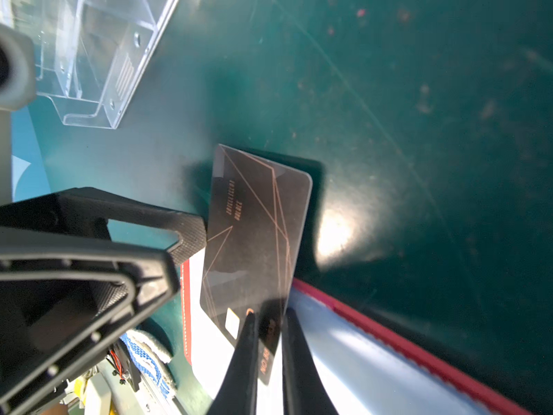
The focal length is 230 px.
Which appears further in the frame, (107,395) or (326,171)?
(107,395)

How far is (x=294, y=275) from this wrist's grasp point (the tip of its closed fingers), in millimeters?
24

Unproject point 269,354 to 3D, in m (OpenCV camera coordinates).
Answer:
(-0.003, 0.055, 0.096)

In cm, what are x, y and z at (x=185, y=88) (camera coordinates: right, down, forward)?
(-4.4, -5.3, 10.6)

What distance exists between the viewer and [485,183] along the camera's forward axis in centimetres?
5.4

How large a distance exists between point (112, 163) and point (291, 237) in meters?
0.185

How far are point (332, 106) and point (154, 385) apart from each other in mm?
354

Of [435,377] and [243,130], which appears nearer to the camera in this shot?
[435,377]

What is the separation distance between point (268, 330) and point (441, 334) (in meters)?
0.057

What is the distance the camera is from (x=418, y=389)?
6.9 centimetres

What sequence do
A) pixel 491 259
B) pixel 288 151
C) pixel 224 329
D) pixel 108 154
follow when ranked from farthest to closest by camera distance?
pixel 108 154, pixel 224 329, pixel 288 151, pixel 491 259

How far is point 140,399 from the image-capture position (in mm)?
344

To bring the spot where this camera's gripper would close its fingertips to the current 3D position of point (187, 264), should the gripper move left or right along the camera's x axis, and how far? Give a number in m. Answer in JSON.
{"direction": "left", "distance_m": 0.051}

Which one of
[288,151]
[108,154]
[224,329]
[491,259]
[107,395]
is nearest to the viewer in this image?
[491,259]

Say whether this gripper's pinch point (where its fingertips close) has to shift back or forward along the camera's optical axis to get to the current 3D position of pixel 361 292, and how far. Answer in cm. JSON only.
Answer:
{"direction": "back", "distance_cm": 1.7}

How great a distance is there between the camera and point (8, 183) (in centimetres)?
10.3

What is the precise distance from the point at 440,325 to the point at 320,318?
0.034 m

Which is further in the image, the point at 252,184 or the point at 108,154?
the point at 108,154

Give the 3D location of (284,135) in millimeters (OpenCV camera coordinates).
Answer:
(2, -24, 81)

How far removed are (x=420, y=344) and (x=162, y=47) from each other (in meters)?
0.153

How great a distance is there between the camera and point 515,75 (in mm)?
48

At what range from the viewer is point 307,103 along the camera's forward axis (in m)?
0.073

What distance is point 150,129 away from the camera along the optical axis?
0.136 meters

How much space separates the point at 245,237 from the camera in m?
0.096

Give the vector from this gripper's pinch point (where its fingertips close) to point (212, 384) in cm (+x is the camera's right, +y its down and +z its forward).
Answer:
(-3.7, 5.2, 4.5)

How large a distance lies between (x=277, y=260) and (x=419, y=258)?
1.73 inches

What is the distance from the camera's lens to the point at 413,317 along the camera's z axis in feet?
0.234
